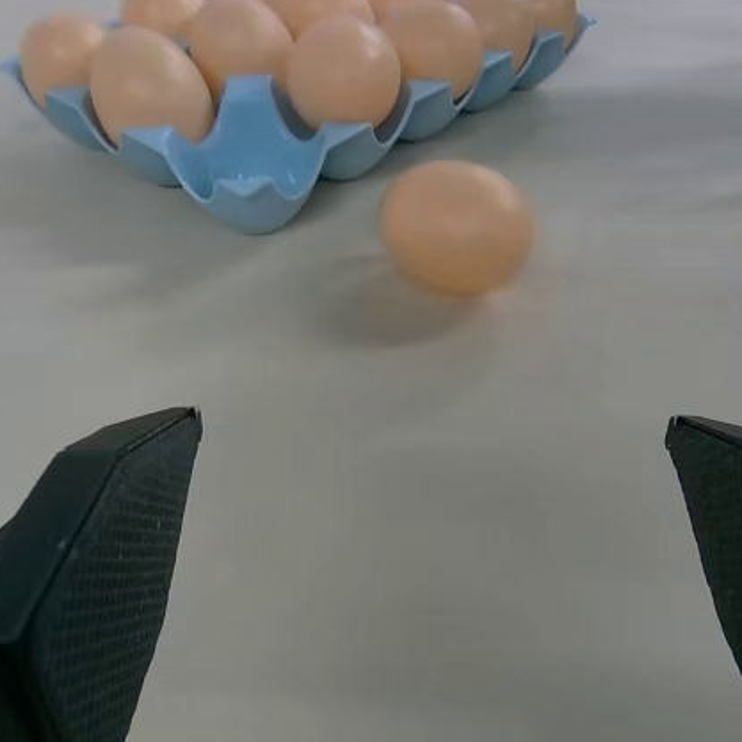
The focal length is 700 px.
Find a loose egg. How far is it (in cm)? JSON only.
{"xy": [458, 225], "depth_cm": 19.7}
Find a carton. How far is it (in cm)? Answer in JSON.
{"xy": [244, 157], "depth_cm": 24.3}
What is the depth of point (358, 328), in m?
0.21
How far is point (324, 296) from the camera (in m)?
0.22
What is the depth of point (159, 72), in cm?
23.7
